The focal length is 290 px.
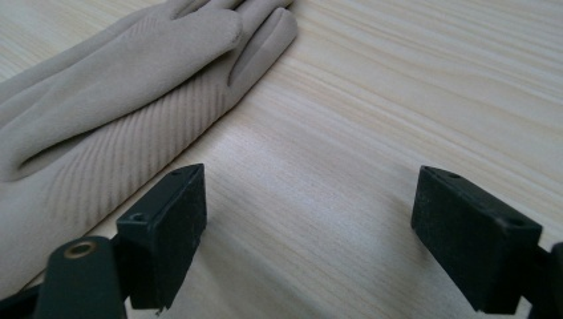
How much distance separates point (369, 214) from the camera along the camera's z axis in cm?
10.9

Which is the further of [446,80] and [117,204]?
[446,80]

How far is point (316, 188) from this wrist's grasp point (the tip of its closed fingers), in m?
0.007

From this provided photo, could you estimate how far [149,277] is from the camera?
0.197 ft

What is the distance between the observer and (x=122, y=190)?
11.1cm

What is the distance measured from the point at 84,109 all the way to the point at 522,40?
0.690 ft

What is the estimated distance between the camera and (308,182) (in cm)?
11.5

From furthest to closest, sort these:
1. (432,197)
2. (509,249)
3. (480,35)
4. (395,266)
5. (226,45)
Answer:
1. (480,35)
2. (226,45)
3. (395,266)
4. (432,197)
5. (509,249)

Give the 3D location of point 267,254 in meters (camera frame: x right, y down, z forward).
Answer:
(-0.005, 0.034, 0.103)

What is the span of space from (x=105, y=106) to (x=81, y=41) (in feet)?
0.21

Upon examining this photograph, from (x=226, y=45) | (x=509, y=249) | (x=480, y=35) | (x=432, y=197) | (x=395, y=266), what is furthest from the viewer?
(x=480, y=35)

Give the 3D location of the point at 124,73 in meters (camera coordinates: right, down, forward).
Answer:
(-0.068, -0.037, 0.124)

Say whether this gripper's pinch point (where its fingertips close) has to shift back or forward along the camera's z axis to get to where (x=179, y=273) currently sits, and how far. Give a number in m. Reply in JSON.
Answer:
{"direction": "back", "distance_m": 0.042}

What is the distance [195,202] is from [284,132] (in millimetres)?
57

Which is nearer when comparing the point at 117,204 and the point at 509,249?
the point at 509,249

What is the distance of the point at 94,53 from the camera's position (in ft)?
0.45

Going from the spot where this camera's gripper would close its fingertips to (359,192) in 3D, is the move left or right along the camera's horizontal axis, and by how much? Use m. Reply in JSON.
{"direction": "right", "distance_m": 0.022}

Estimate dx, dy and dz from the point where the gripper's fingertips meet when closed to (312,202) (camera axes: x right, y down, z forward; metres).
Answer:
(0.003, 0.010, -0.001)

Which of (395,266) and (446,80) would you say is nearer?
(395,266)

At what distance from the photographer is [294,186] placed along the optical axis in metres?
0.12

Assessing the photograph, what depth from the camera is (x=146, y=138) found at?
117mm

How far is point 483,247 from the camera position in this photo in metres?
0.06

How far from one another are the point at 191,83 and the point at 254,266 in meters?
0.08

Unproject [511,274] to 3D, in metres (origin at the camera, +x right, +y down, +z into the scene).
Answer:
(0.049, 0.024, 0.060)

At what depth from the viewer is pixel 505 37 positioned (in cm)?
14.9

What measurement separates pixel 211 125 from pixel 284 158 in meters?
0.04

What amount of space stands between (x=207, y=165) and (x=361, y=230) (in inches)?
2.60
